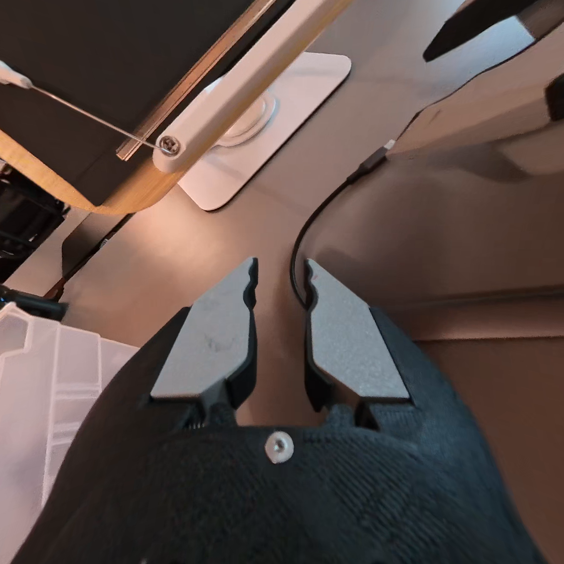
The spot at [328, 560] lies at roughly 0.04 m from the camera.
The spot at [558, 179] is at a depth of 0.13 m.
In camera coordinates, the spot at [56, 253] has a depth of 0.40 m.
